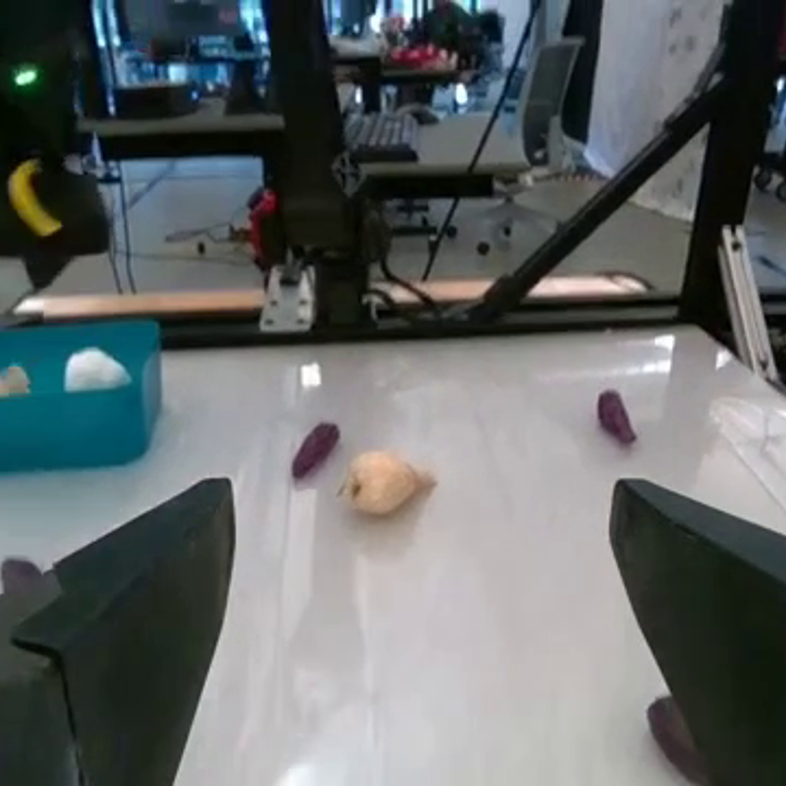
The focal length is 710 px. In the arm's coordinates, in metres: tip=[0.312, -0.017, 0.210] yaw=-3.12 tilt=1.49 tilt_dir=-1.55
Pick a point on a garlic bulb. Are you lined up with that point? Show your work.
Garlic bulb: pixel (385, 481)
Going straight down, the gripper lands: below the image
Error right in the image ≈ -0.004 m
Error up in the image ≈ 0.292 m
Image right, in the arm's axes = (cos(yaw), sin(yaw)) = (cos(-3.12), sin(-3.12)) = (-1.000, -0.022)
Image up, in the arm's axes = (-sin(yaw), cos(yaw)) = (0.022, -1.000)
Move = error right × image right + error up × image up = -0.004 × (-1.000, -0.022) + 0.292 × (0.022, -1.000) = (0.010, -0.292) m
Target = tip + move = (0.312, -0.017) + (0.010, -0.292) = (0.322, -0.309) m
Length of the move = √(0.010² + (-0.292)²) = 0.292 m
Lined up (within 0.02 m)? 0.292 ≥ 0.02, so no
